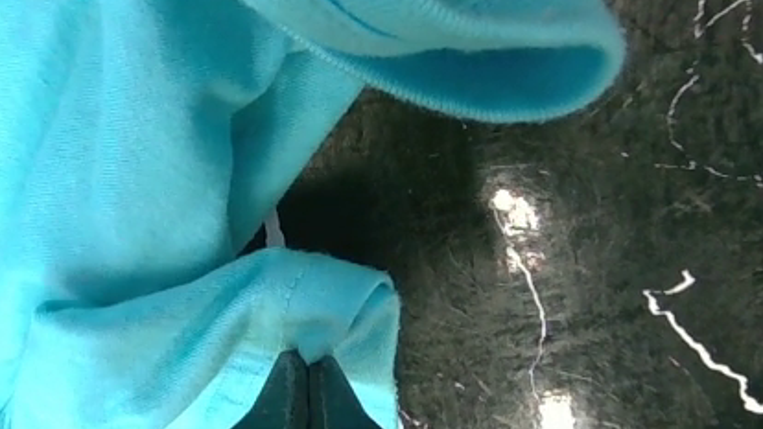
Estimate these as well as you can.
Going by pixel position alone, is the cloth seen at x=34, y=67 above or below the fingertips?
above
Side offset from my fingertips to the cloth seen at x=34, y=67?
6 cm left
